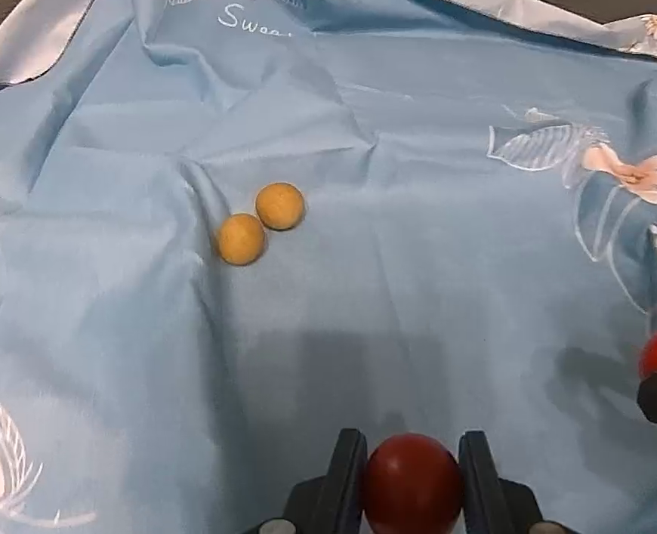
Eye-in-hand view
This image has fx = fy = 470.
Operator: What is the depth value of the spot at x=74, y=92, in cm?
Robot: ~34.4 cm.
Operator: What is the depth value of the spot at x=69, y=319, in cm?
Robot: ~21.3 cm.
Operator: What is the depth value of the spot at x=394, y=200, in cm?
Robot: ~28.5 cm.
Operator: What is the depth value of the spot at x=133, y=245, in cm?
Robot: ~22.4 cm.
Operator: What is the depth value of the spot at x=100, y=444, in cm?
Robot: ~17.4 cm.
